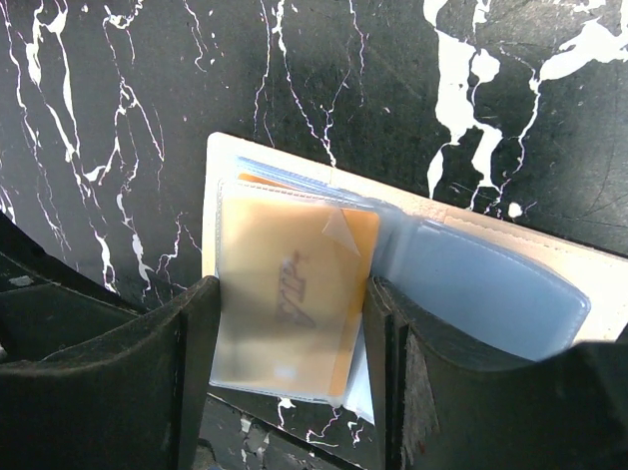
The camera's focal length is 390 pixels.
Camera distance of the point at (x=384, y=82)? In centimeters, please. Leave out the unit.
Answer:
12.6
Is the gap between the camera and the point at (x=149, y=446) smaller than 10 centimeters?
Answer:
Yes.
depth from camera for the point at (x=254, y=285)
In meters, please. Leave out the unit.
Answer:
0.146
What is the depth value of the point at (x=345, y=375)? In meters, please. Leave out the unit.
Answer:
0.159
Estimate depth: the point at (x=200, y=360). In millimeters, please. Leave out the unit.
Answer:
111
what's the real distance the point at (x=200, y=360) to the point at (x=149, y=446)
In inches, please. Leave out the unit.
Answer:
1.4
